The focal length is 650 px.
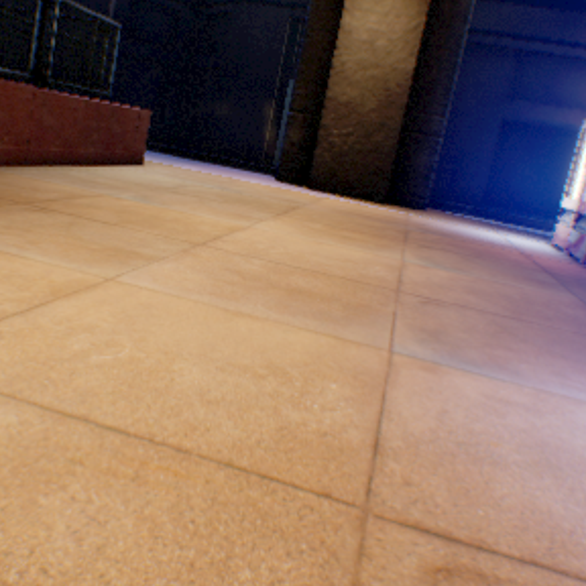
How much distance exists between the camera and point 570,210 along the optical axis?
411 inches

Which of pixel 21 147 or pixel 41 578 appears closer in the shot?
pixel 41 578

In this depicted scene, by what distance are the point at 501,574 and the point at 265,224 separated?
5.25 metres

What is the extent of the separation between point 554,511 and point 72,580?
1.37 m

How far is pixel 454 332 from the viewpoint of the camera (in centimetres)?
382

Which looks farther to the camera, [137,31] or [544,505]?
[137,31]

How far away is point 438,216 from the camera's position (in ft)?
40.6

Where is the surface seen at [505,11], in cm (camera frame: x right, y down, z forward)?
(701, -949, 2172)

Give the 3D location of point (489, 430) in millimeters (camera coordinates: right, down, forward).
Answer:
(698, 484, 2487)

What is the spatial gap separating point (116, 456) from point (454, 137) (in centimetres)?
2297

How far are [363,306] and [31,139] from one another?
17.2 feet

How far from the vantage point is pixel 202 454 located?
1.83 meters

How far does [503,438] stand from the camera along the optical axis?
244 centimetres

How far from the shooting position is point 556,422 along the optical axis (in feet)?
8.96

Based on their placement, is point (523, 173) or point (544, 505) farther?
point (523, 173)

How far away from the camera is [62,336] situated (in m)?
2.45

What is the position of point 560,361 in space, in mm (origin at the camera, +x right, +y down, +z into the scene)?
(1418, 345, 3693)

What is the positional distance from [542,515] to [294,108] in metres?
11.8

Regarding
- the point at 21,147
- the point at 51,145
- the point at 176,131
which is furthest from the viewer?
the point at 176,131

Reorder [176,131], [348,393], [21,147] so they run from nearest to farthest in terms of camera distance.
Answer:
1. [348,393]
2. [21,147]
3. [176,131]

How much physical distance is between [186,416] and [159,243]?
2.74 meters

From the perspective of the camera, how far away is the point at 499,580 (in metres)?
1.60

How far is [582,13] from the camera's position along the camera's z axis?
2146cm
